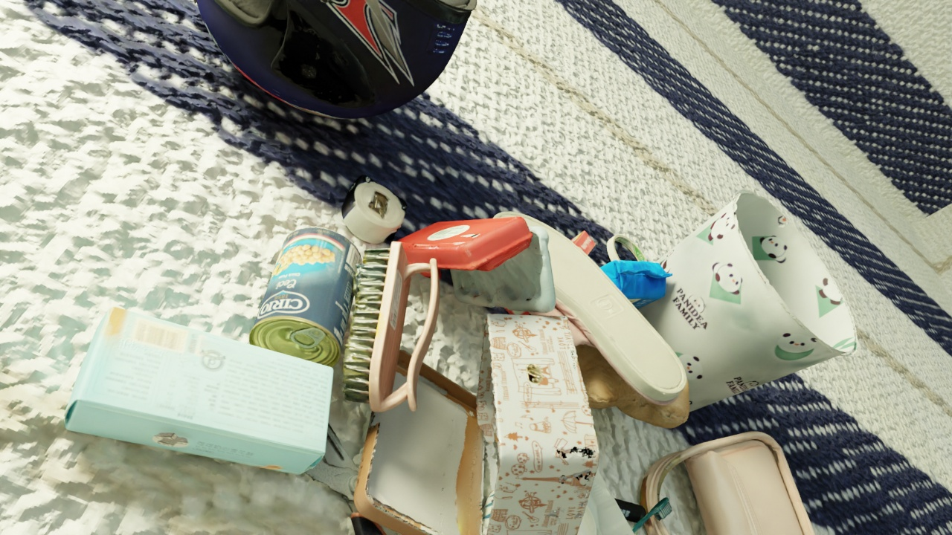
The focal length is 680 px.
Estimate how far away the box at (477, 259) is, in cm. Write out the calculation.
Edges: (406, 262), (550, 262)
Physical span across the line of sight ~ 14.4 cm
Span in pixels = 550 - 406 = 144 px
Depth = focal length * physical span / span in pixels = 680 * 14.4 / 144 = 68.0 cm
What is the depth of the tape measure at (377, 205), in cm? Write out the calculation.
Edges: (347, 193), (401, 226)
Physical span across the line of sight ~ 6.9 cm
Span in pixels = sqrt((401 - 347)**2 + (226 - 193)**2) = 63 px
Depth = focal length * physical span / span in pixels = 680 * 6.9 / 63 = 74.5 cm
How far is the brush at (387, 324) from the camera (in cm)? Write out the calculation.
Edges: (402, 245), (372, 410)
Physical span across the line of sight ~ 14.5 cm
Span in pixels = sqrt((402 - 372)**2 + (410 - 245)**2) = 168 px
Depth = focal length * physical span / span in pixels = 680 * 14.5 / 168 = 58.7 cm
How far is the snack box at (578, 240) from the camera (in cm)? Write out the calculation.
Edges: (590, 235), (513, 314)
Physical span across the line of sight ~ 14.0 cm
Span in pixels = sqrt((590 - 513)**2 + (314 - 235)**2) = 110 px
Depth = focal length * physical span / span in pixels = 680 * 14.0 / 110 = 86.5 cm
